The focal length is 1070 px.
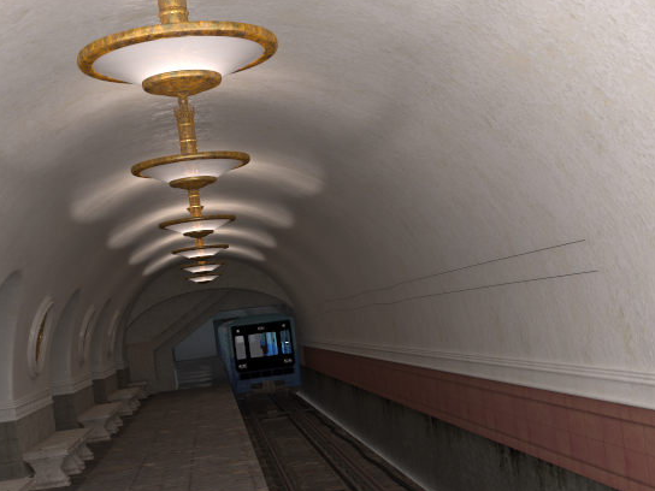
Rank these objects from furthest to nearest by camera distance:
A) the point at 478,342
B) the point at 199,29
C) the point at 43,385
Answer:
the point at 43,385
the point at 478,342
the point at 199,29

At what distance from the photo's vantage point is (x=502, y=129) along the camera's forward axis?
7.63 m

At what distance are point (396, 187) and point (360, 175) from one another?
29.7 inches

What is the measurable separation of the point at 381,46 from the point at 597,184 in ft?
5.89

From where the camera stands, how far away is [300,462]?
72.2 ft

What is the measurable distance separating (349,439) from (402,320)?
823 centimetres

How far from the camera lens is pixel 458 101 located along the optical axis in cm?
779

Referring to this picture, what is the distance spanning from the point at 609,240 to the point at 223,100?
14.3ft

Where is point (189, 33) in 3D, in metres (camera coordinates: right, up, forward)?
(-0.63, 0.97, 4.99)

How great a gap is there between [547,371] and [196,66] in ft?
16.8

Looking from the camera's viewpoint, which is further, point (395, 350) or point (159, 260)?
point (159, 260)

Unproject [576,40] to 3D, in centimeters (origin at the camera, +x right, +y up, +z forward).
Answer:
(131, 108, 575)

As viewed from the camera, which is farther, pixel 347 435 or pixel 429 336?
pixel 347 435

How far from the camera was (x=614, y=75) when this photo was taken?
574cm

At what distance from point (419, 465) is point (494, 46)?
11.0 meters

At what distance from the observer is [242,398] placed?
34869 mm

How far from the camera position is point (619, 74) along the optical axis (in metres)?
5.69

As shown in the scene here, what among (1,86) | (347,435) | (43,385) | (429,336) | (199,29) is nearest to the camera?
(199,29)

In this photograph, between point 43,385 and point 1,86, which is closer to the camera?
point 1,86

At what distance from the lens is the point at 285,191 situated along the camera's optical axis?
51.3ft

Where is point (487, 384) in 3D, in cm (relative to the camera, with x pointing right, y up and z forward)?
(172, -150, 1148)

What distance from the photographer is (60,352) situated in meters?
20.0

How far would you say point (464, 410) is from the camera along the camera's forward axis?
1268 centimetres
